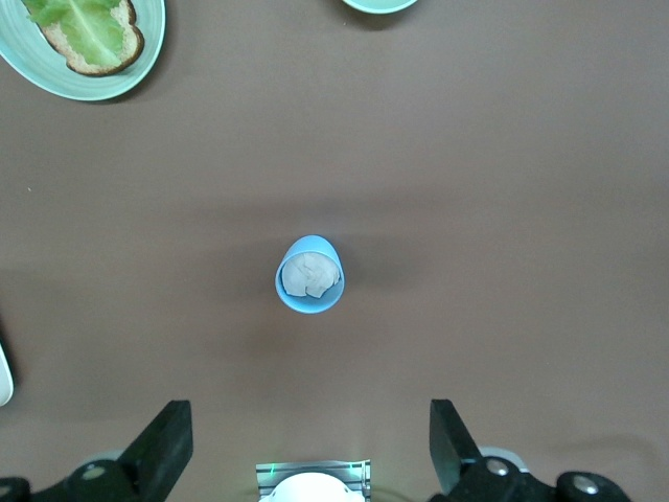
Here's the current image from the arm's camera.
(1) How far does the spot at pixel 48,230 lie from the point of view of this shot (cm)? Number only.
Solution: 53.9
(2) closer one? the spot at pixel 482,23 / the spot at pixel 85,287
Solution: spot at pixel 482,23
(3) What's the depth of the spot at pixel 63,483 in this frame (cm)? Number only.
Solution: 10.1
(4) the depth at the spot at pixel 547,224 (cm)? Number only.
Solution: 55.8
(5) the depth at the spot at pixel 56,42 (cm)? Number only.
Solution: 45.0
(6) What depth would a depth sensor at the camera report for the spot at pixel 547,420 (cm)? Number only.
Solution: 67.3
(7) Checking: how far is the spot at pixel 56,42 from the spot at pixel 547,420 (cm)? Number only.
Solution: 87.0
